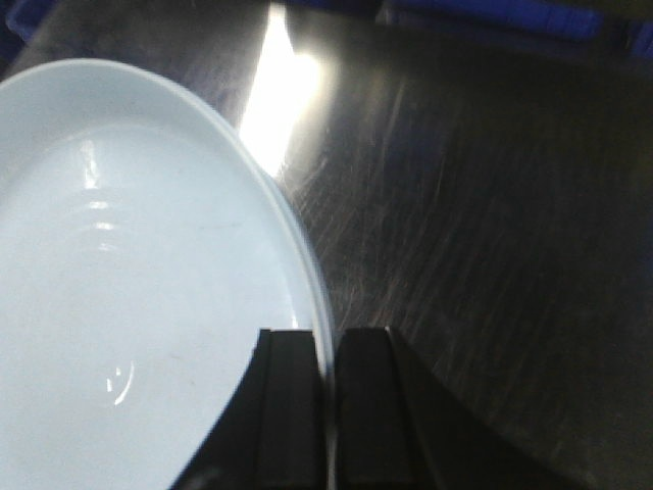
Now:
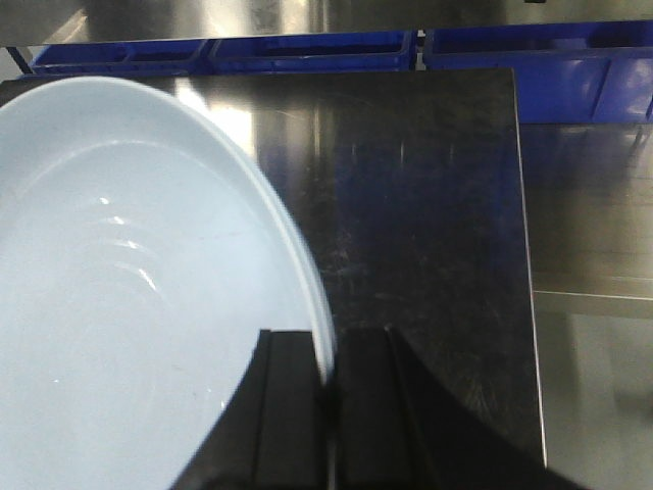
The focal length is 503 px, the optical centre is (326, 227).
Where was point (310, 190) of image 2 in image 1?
[541, 323]
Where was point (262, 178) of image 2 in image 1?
moved
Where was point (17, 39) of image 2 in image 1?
out of view
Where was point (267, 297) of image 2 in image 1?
moved
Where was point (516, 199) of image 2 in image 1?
out of view
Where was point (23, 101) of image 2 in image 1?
moved
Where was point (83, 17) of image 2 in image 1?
out of view
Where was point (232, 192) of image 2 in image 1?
moved
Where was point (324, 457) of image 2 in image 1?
on the gripper
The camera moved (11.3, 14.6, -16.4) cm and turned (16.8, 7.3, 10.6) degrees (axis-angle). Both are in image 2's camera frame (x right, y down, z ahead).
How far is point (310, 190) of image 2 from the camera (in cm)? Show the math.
Match in image 1: (541, 323)
Lens distortion: small
With the camera's turn undone = (541, 323) rotated by (-16.8, -7.3, -10.6) degrees = (513, 441)
Shift in y = 441 - 190 = 251 px
Pixels from centre = 441 - 227 = 214 px
Depth = (focal length * move down - pixels from centre * move ahead) / shift = (503 * 14.6 - 214 * (-16.4)) / 251 = (7343.8 - (-3509.6)) / 251 = 10853.4 / 251 = 43.2 cm
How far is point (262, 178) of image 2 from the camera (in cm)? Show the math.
Match in image 1: it moved, so can't triangulate
Depth by eye ~ 13.6 cm
